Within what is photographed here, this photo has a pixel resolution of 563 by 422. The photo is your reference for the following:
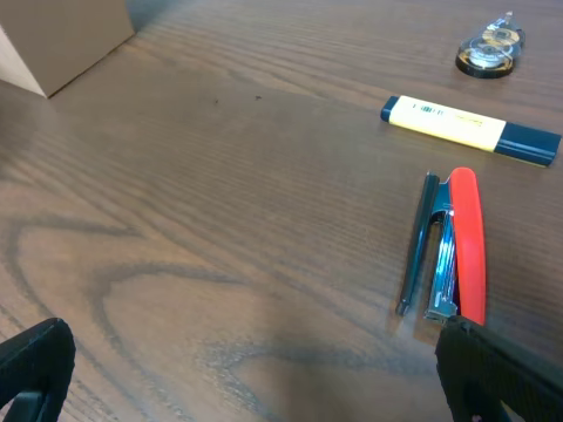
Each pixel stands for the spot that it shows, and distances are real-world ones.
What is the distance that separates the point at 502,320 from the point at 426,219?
0.216 feet

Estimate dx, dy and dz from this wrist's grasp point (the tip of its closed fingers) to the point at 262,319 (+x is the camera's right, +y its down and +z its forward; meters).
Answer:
(-0.003, 0.027, 0.122)

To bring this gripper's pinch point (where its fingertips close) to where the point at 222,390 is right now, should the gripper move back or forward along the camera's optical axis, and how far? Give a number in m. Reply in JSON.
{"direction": "forward", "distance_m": 0.100}

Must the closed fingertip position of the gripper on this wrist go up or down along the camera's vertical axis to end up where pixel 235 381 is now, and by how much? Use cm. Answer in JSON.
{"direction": "down", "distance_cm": 5.5}

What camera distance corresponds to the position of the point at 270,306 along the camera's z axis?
221 millimetres

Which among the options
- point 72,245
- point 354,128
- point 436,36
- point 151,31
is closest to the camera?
point 72,245

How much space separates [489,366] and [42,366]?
93 millimetres

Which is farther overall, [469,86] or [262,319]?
[469,86]

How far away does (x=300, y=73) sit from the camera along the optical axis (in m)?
0.357

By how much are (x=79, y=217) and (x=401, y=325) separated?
0.229 meters

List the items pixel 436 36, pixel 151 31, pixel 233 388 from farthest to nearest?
1. pixel 151 31
2. pixel 436 36
3. pixel 233 388

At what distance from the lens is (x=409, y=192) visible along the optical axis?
26.5 centimetres

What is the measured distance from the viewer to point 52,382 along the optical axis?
0.270 feet

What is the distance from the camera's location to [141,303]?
226mm

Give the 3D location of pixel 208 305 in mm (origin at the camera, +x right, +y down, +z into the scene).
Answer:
(-44, 56, 223)

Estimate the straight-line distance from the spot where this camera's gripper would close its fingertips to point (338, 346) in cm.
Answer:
12.3

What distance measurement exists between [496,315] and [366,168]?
123 mm

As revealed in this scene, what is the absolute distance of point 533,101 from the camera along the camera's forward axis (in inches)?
12.26

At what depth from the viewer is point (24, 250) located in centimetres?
25.4

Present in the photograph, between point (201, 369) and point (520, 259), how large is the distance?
19.1 cm

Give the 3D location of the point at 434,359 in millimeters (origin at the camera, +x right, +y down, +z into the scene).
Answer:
(77, 75, 199)

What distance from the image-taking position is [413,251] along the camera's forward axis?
9.03 inches

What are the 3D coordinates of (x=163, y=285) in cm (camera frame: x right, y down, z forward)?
(-7.4, 4.7, 23.2)

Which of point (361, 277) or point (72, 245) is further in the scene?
point (72, 245)

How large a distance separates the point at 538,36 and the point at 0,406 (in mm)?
455

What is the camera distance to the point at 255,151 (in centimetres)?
29.8

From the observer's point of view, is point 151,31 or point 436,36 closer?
point 436,36
